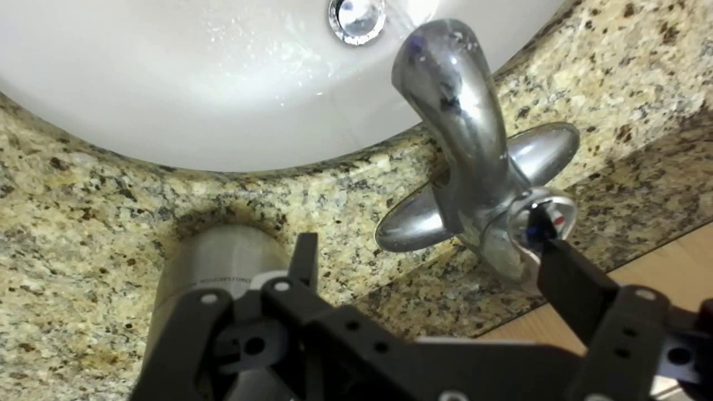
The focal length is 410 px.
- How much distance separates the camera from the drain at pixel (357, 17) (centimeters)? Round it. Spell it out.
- twenty-four centimetres
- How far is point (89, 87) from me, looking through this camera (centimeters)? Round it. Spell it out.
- twenty-three centimetres
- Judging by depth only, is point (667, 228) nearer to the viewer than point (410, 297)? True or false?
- true
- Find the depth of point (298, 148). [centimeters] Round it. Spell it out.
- twenty-seven centimetres
